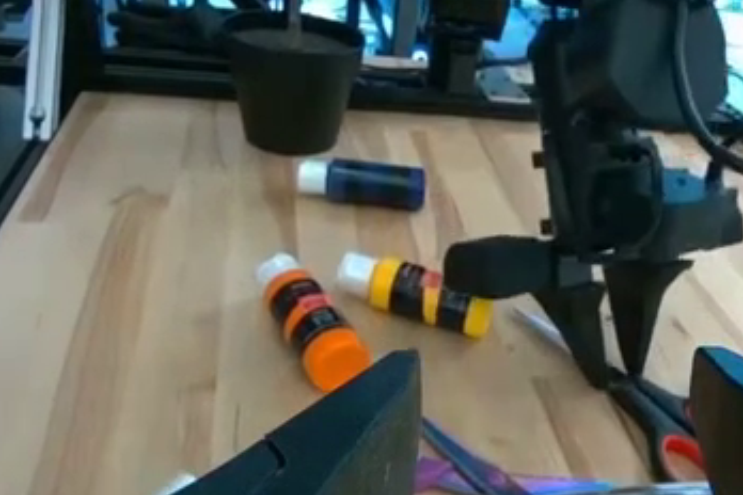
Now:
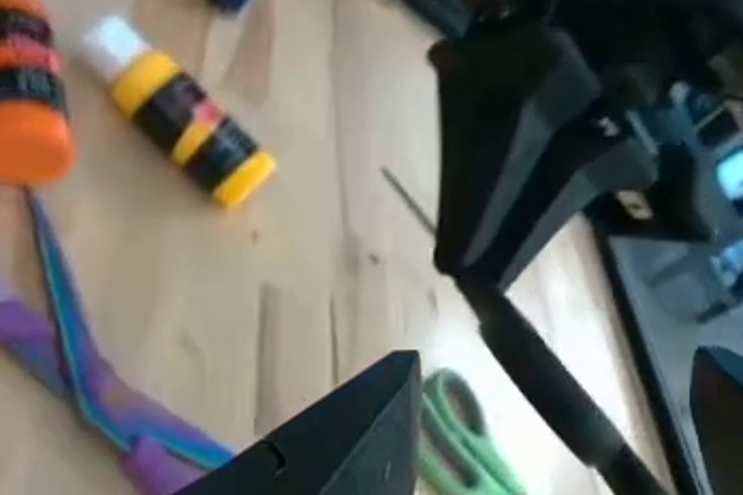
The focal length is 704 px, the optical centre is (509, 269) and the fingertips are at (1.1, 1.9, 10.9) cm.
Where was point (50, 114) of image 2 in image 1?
[340, 331]
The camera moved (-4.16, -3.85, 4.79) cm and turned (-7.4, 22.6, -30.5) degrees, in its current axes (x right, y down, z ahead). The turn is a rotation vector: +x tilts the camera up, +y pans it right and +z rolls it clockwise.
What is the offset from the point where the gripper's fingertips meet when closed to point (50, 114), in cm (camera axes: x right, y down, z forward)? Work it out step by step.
Same point in image 1: (340, 331)
Lens distortion: small
Corrected for the turn = (340, 331) rotated by (7.4, -22.6, 30.5) degrees = (24, 49)
Parallax in y = 49 - 114 = -65 px
Pixels from centre = 49 - 269 = -220 px
Depth = (focal length · move down - pixels from centre · move ahead) / parallax = (704 · (-3.85) - (-220) · 4.79) / (-65) = (-2710.4 - (-1053.8)) / (-65) = -1656.6 / (-65) = 25.5 cm
Right of the camera ≈ -16.9 cm
Down from the camera ≈ -5.7 cm
Offset = (right, down, depth) - fingertips = (-16.9, -5.7, 25.5) - (1.1, 1.9, 10.9) = (-18.0, -7.6, 14.6) cm
Between the fingers? no
